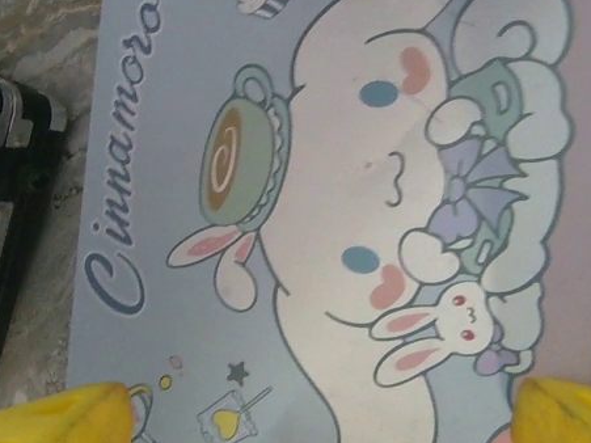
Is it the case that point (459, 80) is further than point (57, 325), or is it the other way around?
point (57, 325)

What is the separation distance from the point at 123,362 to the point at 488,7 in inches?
4.54

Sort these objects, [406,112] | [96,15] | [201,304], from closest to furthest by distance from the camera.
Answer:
[406,112] < [201,304] < [96,15]

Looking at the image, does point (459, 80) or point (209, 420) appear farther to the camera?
point (209, 420)

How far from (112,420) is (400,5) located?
0.302 feet

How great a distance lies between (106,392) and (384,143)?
0.07 metres

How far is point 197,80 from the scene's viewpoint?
120mm

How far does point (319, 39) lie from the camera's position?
0.11 metres

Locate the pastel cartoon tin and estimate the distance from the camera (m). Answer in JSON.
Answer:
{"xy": [350, 163], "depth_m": 0.105}

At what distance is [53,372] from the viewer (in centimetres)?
26.0

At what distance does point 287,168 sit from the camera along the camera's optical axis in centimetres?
11.1

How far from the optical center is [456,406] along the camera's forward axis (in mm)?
96

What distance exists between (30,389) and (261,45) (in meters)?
0.24

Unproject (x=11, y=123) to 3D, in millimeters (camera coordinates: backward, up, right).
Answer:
(-223, 42, -122)

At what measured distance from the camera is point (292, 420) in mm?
111

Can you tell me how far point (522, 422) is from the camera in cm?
8.9

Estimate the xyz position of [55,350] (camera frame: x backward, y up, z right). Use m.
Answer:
(-0.259, -0.064, -0.119)

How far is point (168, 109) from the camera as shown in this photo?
0.406 feet
